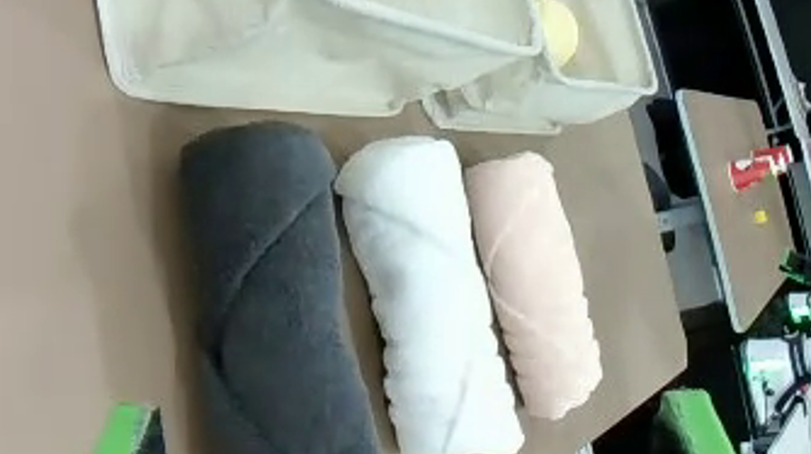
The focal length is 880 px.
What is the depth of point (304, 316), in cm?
42.7
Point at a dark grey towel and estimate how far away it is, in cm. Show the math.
Location: (285, 399)
Opposite edges: (201, 347), (343, 325)
Size in pixels = √((343 − 201)² + (347 − 325)²) = 144 px
Physical size ≈ 7.2 cm
Depth = focal length × physical size ÷ size in pixels = 880 × 7.2 ÷ 144 = 44.0 cm
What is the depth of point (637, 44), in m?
0.893
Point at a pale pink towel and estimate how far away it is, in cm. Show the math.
Location: (523, 229)
Opposite edges: (500, 160), (573, 407)
Size in pixels = √((573 − 500)² + (407 − 160)²) = 258 px
Physical size ≈ 21.0 cm
Depth = focal length × physical size ÷ size in pixels = 880 × 21.0 ÷ 258 = 71.6 cm
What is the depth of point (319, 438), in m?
0.409
